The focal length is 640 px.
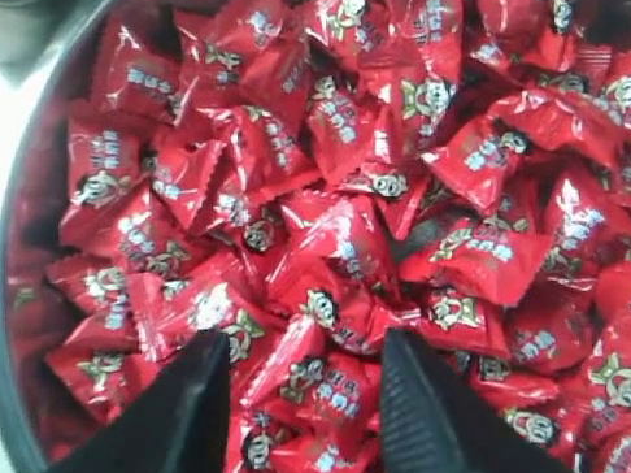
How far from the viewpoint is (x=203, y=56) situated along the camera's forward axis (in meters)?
0.20

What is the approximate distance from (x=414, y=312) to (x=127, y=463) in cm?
11.9

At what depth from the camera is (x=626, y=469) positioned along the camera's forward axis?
6.79 inches

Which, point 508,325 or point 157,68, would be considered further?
point 157,68

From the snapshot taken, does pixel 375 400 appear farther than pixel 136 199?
No

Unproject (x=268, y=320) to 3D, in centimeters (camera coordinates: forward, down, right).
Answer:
(18.4, 2.4, -1.4)

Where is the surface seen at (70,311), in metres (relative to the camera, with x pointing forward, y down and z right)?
(0.200, 0.023, -0.076)

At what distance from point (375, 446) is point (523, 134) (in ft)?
0.32

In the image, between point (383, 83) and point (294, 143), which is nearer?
point (383, 83)

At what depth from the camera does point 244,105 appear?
19.8 centimetres

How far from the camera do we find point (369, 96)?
7.92 inches

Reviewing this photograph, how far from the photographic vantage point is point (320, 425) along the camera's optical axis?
0.585 feet

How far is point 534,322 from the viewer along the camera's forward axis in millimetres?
180

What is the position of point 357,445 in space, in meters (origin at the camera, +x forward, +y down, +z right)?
(0.182, 0.058, 0.012)

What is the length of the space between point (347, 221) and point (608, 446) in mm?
93

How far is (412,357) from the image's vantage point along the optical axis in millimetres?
103

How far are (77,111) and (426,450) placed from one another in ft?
0.51

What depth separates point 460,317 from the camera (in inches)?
6.91

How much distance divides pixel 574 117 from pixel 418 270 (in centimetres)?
5.8

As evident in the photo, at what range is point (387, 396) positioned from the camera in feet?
0.36

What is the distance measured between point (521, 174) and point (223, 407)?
11.4 cm
